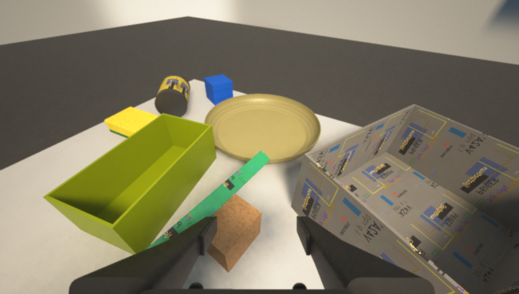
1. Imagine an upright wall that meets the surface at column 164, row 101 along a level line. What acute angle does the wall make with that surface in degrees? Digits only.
0
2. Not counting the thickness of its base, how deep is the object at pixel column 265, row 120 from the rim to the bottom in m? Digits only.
0.027
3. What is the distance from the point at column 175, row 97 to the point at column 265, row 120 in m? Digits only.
0.192
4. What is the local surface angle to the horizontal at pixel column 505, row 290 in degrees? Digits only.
90
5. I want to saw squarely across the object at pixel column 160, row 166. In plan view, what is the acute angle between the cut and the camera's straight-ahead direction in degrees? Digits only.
70
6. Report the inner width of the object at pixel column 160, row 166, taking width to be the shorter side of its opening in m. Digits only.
0.085
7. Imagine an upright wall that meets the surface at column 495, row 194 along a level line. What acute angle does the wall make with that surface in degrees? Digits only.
0
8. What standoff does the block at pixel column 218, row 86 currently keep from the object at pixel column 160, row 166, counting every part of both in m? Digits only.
0.160
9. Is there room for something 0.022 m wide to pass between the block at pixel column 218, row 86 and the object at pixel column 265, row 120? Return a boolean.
true
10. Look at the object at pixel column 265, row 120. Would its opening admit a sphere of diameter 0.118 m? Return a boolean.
true
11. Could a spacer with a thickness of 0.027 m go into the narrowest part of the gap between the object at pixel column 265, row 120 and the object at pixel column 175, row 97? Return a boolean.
true
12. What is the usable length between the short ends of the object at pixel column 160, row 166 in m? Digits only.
0.167
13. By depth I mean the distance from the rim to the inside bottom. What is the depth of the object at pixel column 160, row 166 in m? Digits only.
0.066
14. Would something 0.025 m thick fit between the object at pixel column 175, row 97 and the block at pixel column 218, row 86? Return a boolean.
true
